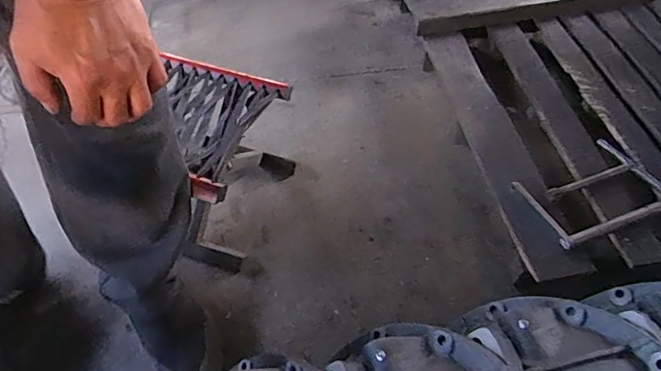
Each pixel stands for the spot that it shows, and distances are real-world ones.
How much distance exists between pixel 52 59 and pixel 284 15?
3.305ft

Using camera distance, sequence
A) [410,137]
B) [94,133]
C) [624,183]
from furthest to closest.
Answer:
[410,137]
[624,183]
[94,133]

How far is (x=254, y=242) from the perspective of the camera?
86.8cm

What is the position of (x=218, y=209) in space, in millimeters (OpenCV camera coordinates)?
(-213, 46, 899)

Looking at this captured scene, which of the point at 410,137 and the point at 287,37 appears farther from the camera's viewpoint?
the point at 287,37

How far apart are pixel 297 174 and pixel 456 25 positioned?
54.7 cm

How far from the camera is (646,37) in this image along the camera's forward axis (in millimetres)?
1063

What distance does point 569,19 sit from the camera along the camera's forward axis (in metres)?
1.114

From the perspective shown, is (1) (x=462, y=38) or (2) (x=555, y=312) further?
(1) (x=462, y=38)

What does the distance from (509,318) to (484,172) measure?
0.422m

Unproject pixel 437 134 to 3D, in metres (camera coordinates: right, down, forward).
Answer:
(0.234, -0.111, 1.020)

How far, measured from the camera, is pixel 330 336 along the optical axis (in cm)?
76.9

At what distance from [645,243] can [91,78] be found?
32.24 inches

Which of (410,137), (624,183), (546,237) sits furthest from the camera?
(410,137)

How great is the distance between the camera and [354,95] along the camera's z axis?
43.69 inches

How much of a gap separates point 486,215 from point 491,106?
25.1cm

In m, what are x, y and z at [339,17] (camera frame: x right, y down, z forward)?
(0.025, -0.468, 1.298)

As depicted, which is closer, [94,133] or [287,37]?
[94,133]

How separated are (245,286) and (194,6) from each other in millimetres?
860

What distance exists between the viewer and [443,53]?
3.591 ft

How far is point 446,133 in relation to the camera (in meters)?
1.006

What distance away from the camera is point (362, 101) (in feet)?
3.616

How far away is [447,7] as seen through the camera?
1.138m
